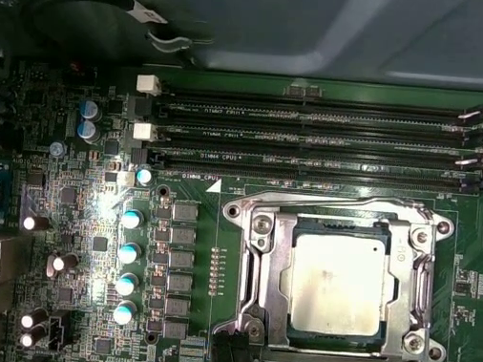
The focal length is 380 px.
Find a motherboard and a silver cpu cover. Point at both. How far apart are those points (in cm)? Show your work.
Motherboard: pixel (317, 217), depth ≈ 16.5 cm
Silver cpu cover: pixel (336, 268), depth ≈ 16.1 cm
Offset in the image plane ≈ 2.3 cm
Depth offset = 16.5 - 16.1 = 0.4 cm
Total distance = √(offset in the image plane² + depth offset²) = √(2.3² + 0.4²) = 2.3 cm
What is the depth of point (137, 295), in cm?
17.0
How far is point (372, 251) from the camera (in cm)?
16.1
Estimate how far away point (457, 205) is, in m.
0.168
